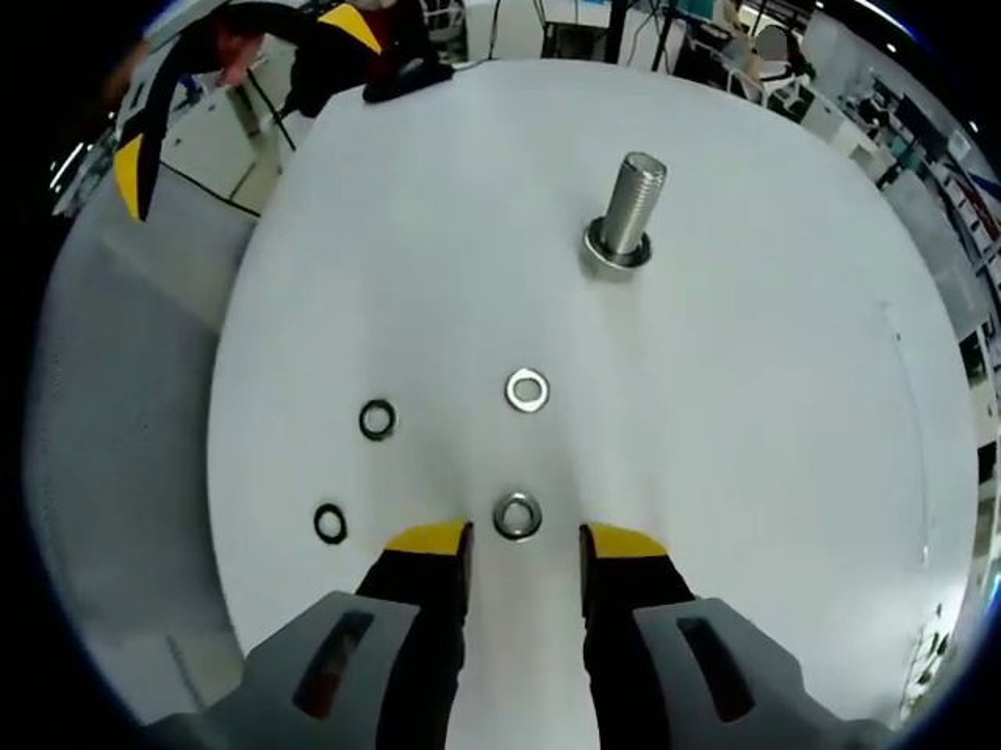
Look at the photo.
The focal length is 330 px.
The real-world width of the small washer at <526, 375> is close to 0.019 m.
